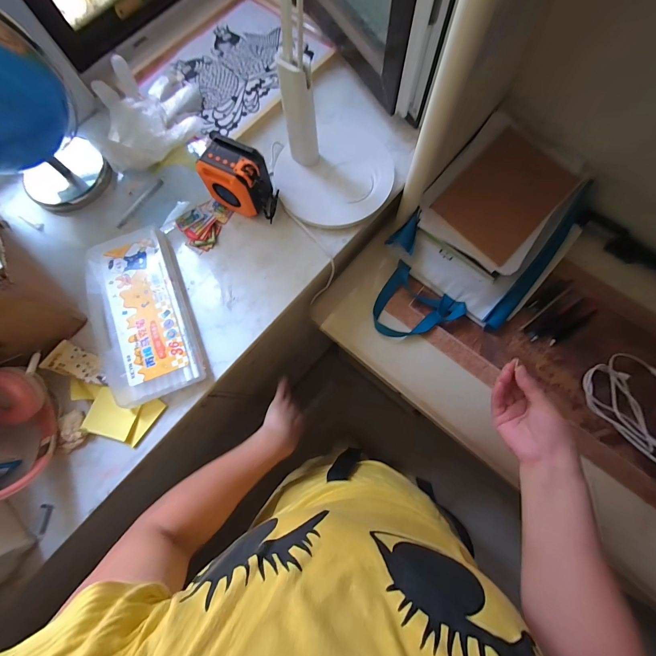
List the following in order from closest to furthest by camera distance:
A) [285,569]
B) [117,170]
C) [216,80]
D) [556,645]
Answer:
[285,569] → [556,645] → [117,170] → [216,80]

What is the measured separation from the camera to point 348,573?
233 mm

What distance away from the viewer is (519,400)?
0.381 m

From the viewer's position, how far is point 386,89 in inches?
21.30

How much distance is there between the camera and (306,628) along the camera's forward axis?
196 mm

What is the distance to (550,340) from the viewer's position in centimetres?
62.6

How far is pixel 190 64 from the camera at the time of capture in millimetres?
637

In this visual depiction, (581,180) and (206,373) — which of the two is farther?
(581,180)

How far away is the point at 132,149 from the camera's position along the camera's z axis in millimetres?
567

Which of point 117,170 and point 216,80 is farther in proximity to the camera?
point 216,80

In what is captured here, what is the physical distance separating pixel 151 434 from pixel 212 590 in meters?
0.310

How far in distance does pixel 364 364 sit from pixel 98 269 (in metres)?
0.510

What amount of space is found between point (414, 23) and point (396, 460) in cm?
160.0

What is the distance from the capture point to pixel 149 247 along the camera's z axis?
51.2cm

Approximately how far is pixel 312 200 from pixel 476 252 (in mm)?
344

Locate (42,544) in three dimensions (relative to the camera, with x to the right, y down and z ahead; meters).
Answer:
(-0.407, 0.308, 0.431)

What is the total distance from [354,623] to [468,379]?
0.488 m

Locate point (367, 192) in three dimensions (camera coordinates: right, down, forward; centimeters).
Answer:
(7.1, -24.3, 54.2)

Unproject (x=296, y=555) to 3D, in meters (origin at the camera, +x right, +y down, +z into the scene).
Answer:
(-0.025, 0.179, 0.238)

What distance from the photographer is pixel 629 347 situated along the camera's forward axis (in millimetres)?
709

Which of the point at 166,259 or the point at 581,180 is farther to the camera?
the point at 581,180

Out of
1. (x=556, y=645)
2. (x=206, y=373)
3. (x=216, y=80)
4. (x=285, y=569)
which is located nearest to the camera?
(x=285, y=569)

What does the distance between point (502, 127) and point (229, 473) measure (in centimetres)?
81.5
